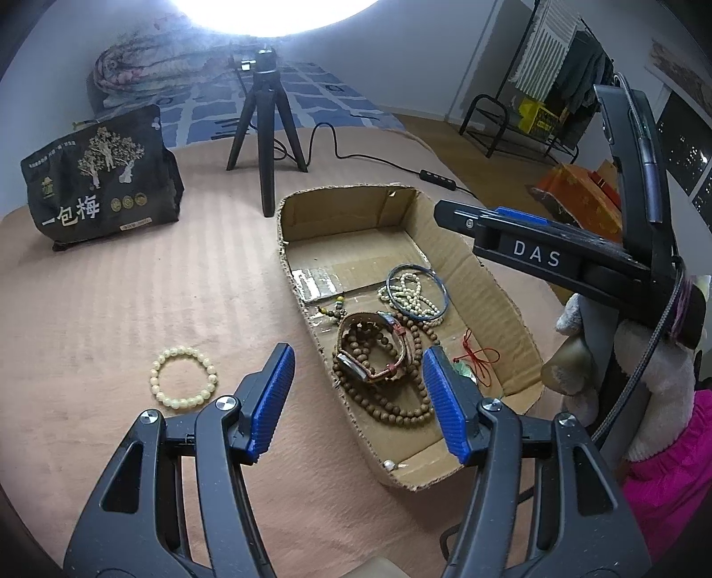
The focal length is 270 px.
- Tell me: the surface at (572,310) or the surface at (159,305), which is nearer the camera?
= surface at (572,310)
- distance from camera to the open cardboard box @ (498,306)? I need it in mm. Roughly is fine.
= 240
- When you look at this photo, can you tell me which of the two, the surface at (475,136) or the reddish strap @ (371,355), is positioned farther away from the camera that took it?
= surface at (475,136)
